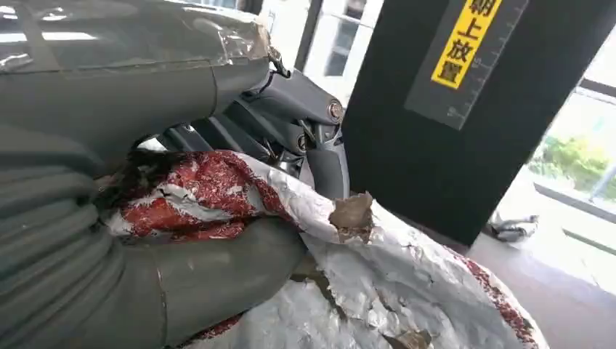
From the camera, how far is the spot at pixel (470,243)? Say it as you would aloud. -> thirty-four centimetres
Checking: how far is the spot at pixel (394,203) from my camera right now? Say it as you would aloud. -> thirty-six centimetres
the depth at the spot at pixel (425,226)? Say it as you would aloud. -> thirty-five centimetres
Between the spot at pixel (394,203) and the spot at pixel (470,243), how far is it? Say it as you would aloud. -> nine centimetres
